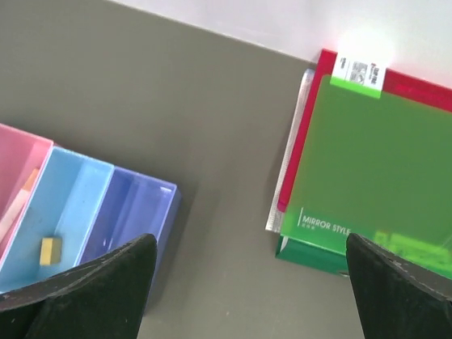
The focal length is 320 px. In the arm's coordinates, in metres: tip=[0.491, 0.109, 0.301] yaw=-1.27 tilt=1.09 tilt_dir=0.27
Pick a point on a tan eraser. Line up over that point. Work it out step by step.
Tan eraser: pixel (51, 244)
Spot straight below the gripper: (239, 256)
Gap right in the picture ≈ -0.230 m
Gap up in the picture ≈ 0.012 m
Picture right, in the arm's axes = (cos(yaw), sin(yaw)) = (cos(-1.27), sin(-1.27)) = (0.296, -0.955)
Picture up, in the arm's axes = (-sin(yaw), cos(yaw)) = (0.955, 0.296)
Move = gap right × picture right + gap up × picture up = -0.230 × (0.296, -0.955) + 0.012 × (0.955, 0.296) = (-0.057, 0.223) m
Goal = tip + move = (0.491, 0.109) + (-0.057, 0.223) = (0.434, 0.332) m
Length of the move = √((-0.057)² + 0.223²) = 0.230 m
Lined up to begin with (within 0.02 m)? 0.230 ≥ 0.02, so no
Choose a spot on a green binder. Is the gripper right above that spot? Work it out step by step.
Green binder: pixel (408, 174)
Spot straight below the gripper: (239, 256)
Gap right in the picture ≈ 0.202 m
Gap up in the picture ≈ 0.098 m
Picture right, in the arm's axes = (cos(yaw), sin(yaw)) = (cos(-1.27), sin(-1.27)) = (0.296, -0.955)
Picture up, in the arm's axes = (-sin(yaw), cos(yaw)) = (0.955, 0.296)
Move = gap right × picture right + gap up × picture up = 0.202 × (0.296, -0.955) + 0.098 × (0.955, 0.296) = (0.153, -0.164) m
Goal = tip + move = (0.491, 0.109) + (0.153, -0.164) = (0.644, -0.055) m
Length of the move = √(0.153² + (-0.164)²) = 0.224 m
Lined up (within 0.02 m)? 0.224 ≥ 0.02, so no
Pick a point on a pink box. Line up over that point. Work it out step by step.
Pink box: pixel (24, 151)
Spot straight below the gripper: (239, 256)
Gap right in the picture ≈ -0.284 m
Gap up in the picture ≈ 0.132 m
Picture right, in the arm's axes = (cos(yaw), sin(yaw)) = (cos(-1.27), sin(-1.27)) = (0.296, -0.955)
Picture up, in the arm's axes = (-sin(yaw), cos(yaw)) = (0.955, 0.296)
Move = gap right × picture right + gap up × picture up = -0.284 × (0.296, -0.955) + 0.132 × (0.955, 0.296) = (0.042, 0.310) m
Goal = tip + move = (0.491, 0.109) + (0.042, 0.310) = (0.533, 0.419) m
Length of the move = √(0.042² + 0.310²) = 0.313 m
Lined up to begin with (within 0.02 m)? 0.313 ≥ 0.02, so no
